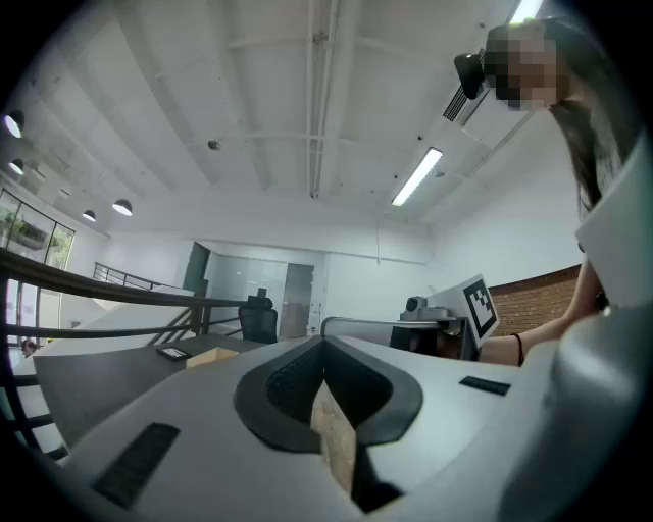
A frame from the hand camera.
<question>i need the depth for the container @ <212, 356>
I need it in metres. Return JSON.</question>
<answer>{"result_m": 0.5}</answer>
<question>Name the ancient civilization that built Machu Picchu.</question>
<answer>The Inca</answer>
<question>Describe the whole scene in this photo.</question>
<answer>A fisheye view shows a bright, white-walled room with exposed ceiling beams and pipes, hanging lamps and a long ceiling light. Dark gripper jaws reach over a pale surface in the foreground, with desks, a railing and an office chair beyond. A person with a blurred face leans in on the right, near a box-like object bearing a black-and-white square marker.</answer>
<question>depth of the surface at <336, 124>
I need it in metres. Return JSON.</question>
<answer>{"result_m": 1.7}</answer>
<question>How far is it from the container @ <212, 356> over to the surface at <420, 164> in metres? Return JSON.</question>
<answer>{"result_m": 2.7}</answer>
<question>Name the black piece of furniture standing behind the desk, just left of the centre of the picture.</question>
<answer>It is an office chair.</answer>
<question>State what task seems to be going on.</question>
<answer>Gripping a light wood-coloured piece</answer>
